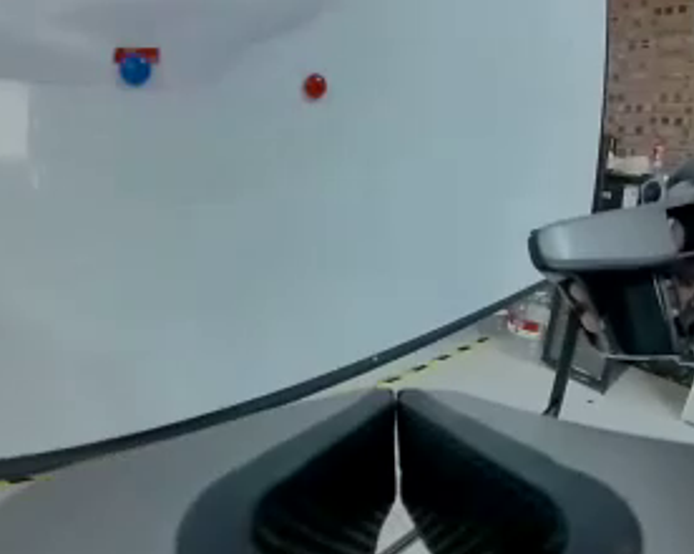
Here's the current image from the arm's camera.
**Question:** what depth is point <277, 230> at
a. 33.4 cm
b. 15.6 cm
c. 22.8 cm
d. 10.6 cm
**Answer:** a

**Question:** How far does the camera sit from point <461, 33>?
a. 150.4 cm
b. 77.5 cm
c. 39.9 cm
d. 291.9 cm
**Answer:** c

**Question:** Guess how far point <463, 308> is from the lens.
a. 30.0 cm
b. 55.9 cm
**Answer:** b

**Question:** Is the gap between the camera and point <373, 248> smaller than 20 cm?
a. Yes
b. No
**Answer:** b

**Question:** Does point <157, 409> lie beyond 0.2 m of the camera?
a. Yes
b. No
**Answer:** a

